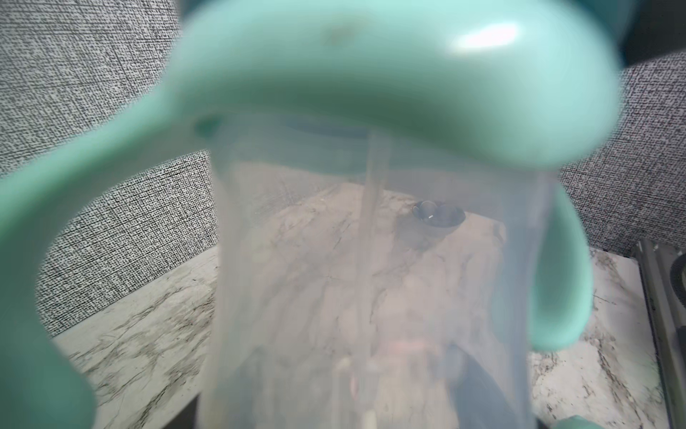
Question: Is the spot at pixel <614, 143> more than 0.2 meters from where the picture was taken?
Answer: yep

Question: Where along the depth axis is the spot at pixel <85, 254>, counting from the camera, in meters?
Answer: 0.392 meters

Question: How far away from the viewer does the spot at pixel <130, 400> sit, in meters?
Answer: 0.282 meters

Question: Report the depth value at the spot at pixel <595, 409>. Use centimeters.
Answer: 25.8 centimeters

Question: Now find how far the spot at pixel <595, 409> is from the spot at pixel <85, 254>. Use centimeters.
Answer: 72.7 centimeters

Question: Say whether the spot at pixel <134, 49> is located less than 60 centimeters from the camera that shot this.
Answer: yep

